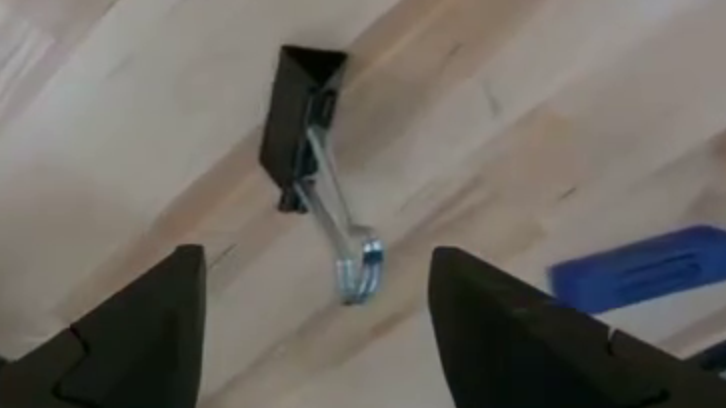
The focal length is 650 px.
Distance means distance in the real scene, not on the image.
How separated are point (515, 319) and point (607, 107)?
0.10 metres

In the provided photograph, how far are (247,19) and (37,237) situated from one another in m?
0.09

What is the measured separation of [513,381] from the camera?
0.08 m

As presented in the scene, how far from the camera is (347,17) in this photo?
140 millimetres

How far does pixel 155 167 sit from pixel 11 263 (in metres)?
0.06

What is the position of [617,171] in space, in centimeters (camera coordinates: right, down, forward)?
(6.7, -0.9, 18.7)

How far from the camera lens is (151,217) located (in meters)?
0.17

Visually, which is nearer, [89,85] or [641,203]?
[89,85]

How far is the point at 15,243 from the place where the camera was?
170mm

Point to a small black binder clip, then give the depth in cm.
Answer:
(305, 147), 14.4 cm

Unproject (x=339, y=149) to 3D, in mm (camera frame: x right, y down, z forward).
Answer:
(-7, -14, 166)

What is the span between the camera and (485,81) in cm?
15.8

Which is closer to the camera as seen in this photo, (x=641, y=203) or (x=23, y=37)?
(x=23, y=37)

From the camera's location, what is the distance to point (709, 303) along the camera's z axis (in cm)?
23.8

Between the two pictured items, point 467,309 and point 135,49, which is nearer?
point 467,309

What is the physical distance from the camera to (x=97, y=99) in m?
0.14

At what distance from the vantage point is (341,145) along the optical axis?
165 millimetres

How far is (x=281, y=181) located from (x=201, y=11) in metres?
0.04
